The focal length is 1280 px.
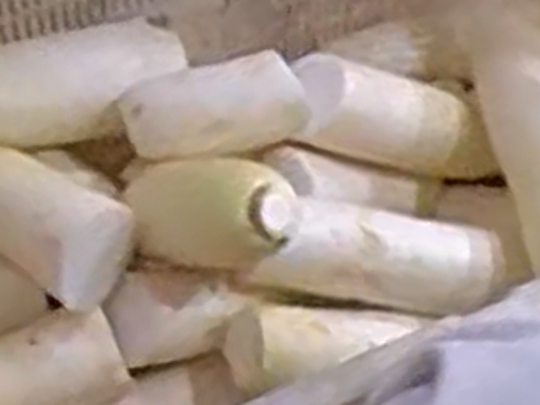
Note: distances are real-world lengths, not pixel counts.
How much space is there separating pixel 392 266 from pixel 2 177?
30.9 cm

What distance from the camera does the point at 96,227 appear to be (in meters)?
0.953

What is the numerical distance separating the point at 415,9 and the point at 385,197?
9.24 inches

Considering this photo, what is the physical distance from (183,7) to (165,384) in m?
0.330

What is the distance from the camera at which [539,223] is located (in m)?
1.070

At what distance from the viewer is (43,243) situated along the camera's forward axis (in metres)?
0.946

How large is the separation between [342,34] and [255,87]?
10.48 inches

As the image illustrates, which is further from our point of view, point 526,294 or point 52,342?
point 52,342

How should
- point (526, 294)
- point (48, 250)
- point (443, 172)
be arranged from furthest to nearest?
point (443, 172) > point (48, 250) > point (526, 294)

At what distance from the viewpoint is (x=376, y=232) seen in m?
1.000

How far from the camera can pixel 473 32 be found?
120.0 centimetres

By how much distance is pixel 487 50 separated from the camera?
116.8cm

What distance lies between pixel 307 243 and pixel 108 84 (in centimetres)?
20.6

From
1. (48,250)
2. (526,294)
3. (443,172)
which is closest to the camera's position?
(526,294)

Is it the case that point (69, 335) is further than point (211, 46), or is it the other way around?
point (211, 46)

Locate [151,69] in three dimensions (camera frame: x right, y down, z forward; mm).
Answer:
(-96, -107, 1031)

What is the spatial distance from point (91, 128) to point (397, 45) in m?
0.320

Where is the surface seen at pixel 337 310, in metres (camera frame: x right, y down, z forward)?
(0.054, 0.086, 1.027)

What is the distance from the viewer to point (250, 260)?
951mm

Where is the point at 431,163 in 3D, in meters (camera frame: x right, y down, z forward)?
(0.140, -0.034, 1.112)

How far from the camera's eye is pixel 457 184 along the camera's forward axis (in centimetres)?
113.6

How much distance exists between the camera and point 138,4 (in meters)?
1.093
